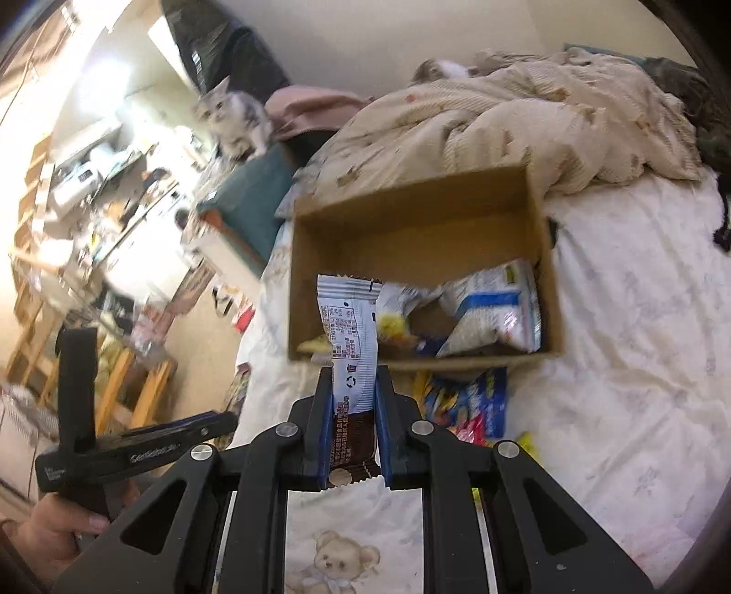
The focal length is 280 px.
Say the depth of pixel [177, 196]. Answer in centimeters. Number only.

238

I'd like to know the distance between pixel [536, 303] and pixel [177, 196]. Answer in centimeters. Number only.

317

Given pixel [152, 347] and pixel [460, 215], return the one closer to the camera.

pixel [460, 215]

the camera and pixel [165, 131] more than 86cm apart?

Yes

does pixel [403, 155] sit closer to the lens than pixel [346, 266] does

No

Calculate the distance from pixel [152, 347] to pixel [403, 155]. Answer in centimeters. Number only.

168

